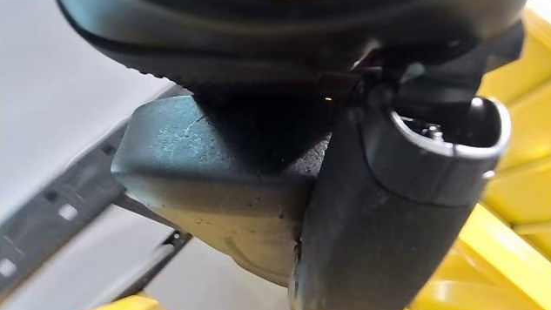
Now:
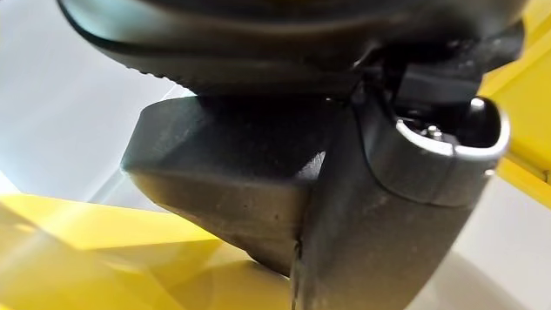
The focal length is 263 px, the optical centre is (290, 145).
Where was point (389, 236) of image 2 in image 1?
on the gripper
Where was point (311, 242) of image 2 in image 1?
on the gripper
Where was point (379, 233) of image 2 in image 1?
on the gripper
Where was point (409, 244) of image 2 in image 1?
on the gripper
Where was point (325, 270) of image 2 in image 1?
on the gripper
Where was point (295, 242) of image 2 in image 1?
on the gripper
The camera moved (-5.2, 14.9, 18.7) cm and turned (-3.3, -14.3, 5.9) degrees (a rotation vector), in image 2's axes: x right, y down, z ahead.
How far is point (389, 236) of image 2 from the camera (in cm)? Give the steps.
In image 1: it moves with the camera, so can't triangulate
Depth ≈ 6.4 cm
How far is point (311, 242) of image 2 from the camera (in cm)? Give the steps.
In image 1: it moves with the camera, so can't triangulate
Depth ≈ 7.6 cm
